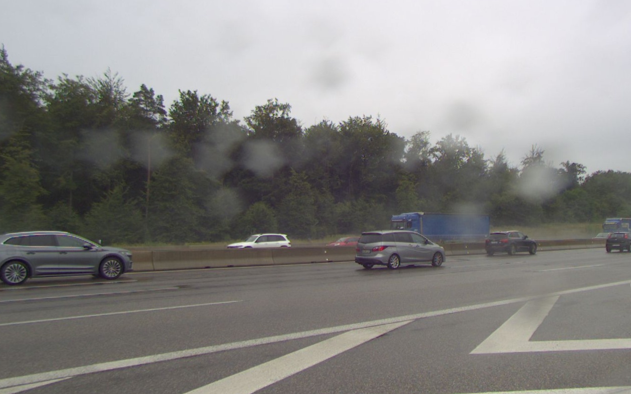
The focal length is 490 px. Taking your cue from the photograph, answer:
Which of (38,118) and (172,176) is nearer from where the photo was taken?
(172,176)

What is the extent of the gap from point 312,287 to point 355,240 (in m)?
7.87

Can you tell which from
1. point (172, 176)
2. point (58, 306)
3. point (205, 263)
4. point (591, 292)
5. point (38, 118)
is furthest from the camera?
point (38, 118)

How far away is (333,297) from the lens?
1028 cm

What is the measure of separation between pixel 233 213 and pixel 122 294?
66.2m

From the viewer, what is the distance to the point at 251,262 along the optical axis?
23.8 m

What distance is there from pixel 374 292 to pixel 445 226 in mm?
49005

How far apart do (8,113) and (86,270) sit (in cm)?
7084

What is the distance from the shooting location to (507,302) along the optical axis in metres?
9.06

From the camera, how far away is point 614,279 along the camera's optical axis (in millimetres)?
13099

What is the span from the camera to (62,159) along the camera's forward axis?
80830mm

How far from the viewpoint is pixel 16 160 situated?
61.3m

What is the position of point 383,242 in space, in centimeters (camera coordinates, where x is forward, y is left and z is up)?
(1988, -278, -177)

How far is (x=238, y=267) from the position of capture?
77.4 feet

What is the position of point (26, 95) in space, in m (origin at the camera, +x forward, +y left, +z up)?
(74.40, 42.41, 14.31)

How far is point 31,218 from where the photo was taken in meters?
60.3

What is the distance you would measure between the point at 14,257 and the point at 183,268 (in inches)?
299

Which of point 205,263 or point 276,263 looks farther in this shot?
point 276,263

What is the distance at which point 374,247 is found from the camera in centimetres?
1964

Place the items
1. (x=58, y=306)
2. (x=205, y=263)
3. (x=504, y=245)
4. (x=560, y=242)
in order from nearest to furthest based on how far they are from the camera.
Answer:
(x=58, y=306)
(x=205, y=263)
(x=504, y=245)
(x=560, y=242)

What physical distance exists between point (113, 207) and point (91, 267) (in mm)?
53425

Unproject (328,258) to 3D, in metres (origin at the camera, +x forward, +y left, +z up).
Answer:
(26.14, -0.69, -3.17)

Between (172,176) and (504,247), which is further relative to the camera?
(172,176)
